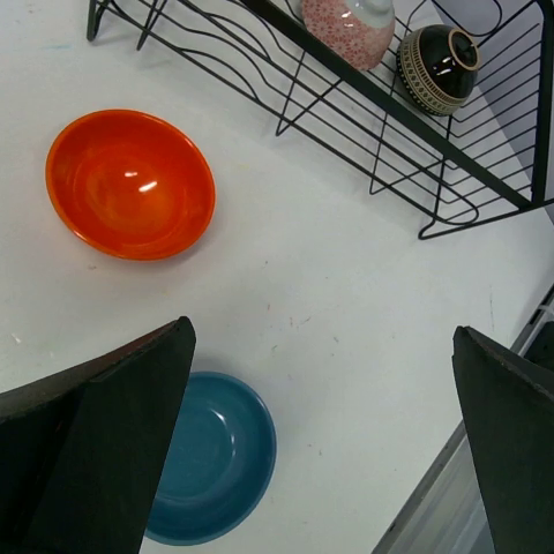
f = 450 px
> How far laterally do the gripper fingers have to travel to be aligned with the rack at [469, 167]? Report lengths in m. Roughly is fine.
Right: 0.11 m.
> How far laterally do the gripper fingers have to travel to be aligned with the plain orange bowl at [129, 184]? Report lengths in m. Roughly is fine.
Left: 0.16 m.
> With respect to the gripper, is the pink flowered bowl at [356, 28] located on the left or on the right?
Right.
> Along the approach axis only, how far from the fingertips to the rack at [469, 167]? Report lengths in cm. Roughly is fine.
24 cm.
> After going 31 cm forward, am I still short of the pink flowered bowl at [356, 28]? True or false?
True.
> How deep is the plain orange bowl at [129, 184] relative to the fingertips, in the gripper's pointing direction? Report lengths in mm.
190 mm.
